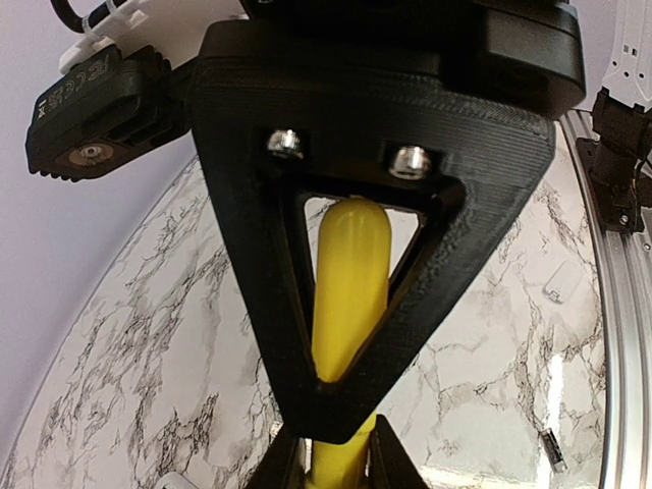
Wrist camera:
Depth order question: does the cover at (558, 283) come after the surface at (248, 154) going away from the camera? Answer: yep
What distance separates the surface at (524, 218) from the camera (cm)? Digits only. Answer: 38.2
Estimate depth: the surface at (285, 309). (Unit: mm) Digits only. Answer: 64
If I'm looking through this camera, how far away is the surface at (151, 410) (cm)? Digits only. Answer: 32.9
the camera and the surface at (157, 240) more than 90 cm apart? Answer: nope
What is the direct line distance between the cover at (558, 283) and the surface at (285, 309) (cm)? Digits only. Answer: 35.6
